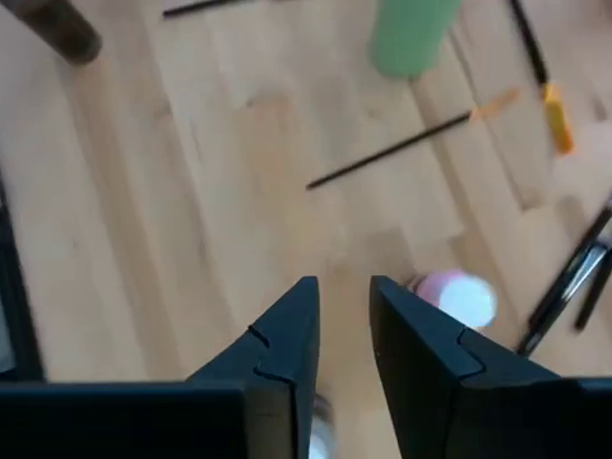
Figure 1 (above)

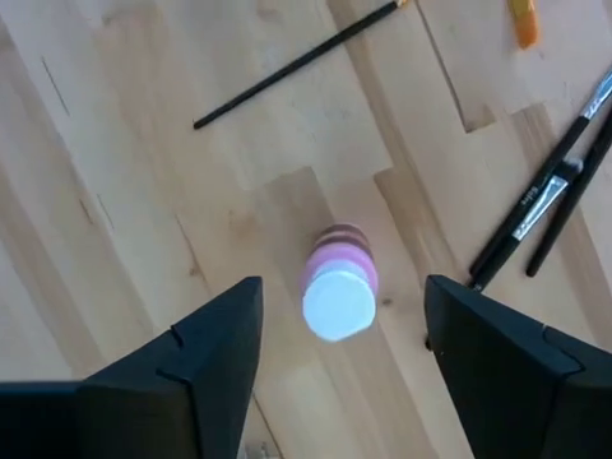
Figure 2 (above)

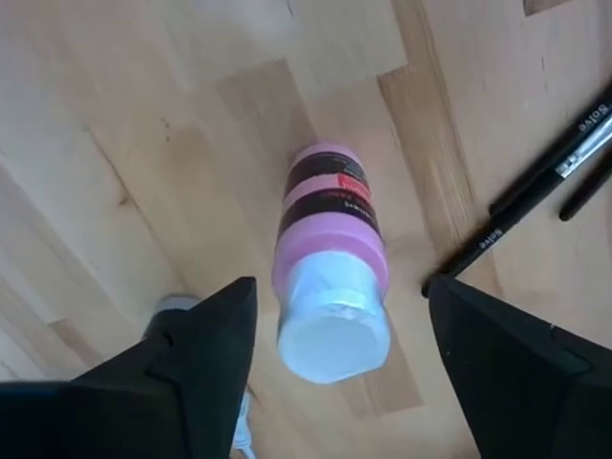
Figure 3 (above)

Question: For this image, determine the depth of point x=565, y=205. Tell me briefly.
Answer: 18.4 centimetres.

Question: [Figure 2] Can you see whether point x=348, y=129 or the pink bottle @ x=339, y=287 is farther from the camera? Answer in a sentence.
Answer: Point x=348, y=129 is deeper.

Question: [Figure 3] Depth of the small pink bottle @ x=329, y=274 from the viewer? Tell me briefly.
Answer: 9.8 centimetres, roughly.

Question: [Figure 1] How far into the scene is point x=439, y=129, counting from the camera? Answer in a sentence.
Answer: Its depth is about 30.3 centimetres.

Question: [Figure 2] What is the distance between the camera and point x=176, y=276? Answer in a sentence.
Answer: It's roughly 26.1 centimetres from the lens.

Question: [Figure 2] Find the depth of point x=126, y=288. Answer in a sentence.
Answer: It's about 26.6 centimetres away.

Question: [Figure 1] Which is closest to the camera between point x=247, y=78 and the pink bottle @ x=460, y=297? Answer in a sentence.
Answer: The pink bottle @ x=460, y=297 is the nearer one.

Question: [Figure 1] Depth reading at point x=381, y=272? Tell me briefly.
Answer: Around 29.4 centimetres.

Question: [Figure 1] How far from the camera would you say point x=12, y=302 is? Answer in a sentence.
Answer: The camera is 30.7 centimetres from point x=12, y=302.

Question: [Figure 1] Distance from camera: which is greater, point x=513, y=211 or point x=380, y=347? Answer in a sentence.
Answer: My answer is point x=513, y=211.

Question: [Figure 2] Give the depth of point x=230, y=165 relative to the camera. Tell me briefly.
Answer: Around 24.6 centimetres.

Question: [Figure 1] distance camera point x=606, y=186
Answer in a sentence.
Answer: The camera is 29.2 centimetres from point x=606, y=186.

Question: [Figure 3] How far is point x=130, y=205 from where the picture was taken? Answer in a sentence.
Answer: It's 19.2 centimetres away.

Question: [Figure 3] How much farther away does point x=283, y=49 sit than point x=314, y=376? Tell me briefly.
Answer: Approximately 5.7 centimetres.

